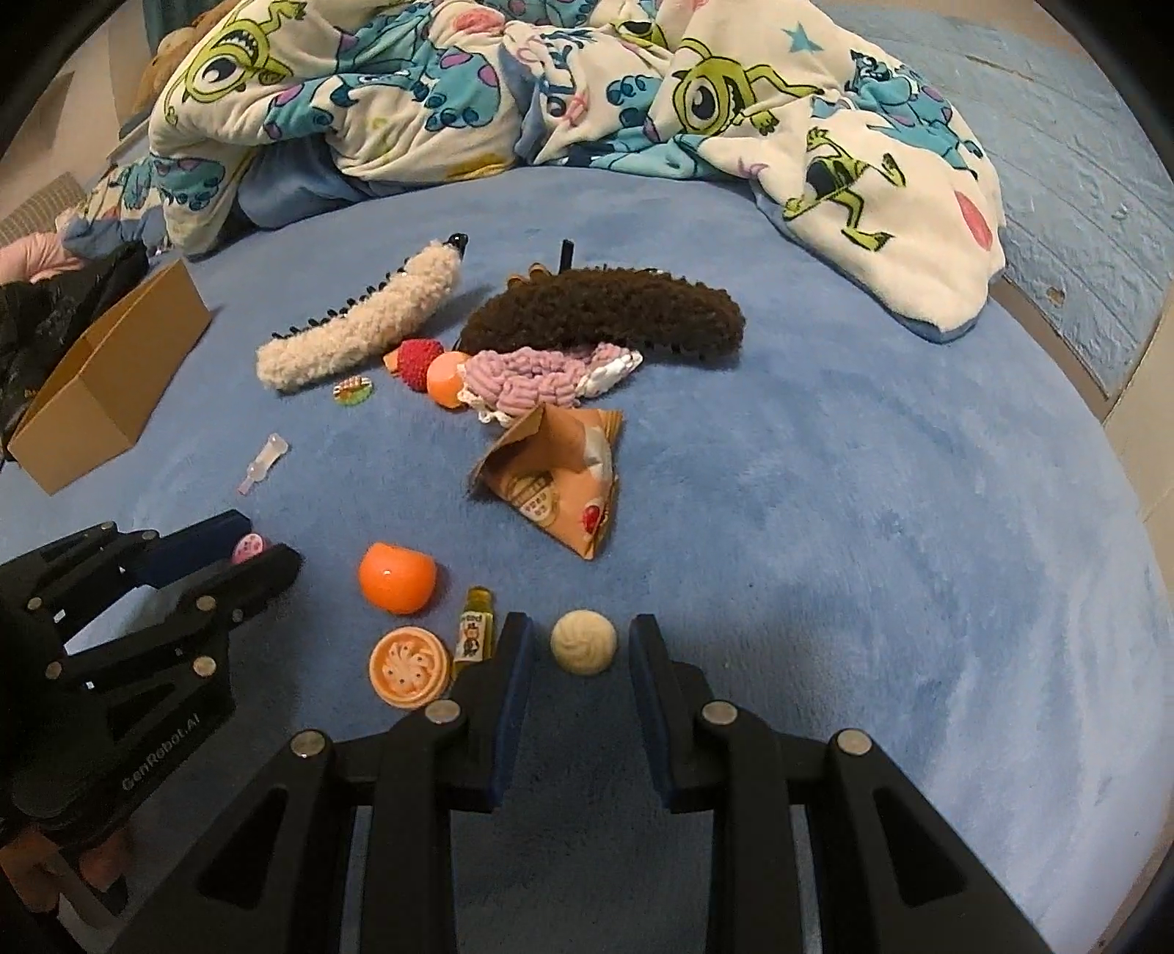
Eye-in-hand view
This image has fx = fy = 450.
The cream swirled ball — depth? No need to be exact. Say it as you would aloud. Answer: Five inches.
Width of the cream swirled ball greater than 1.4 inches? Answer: No.
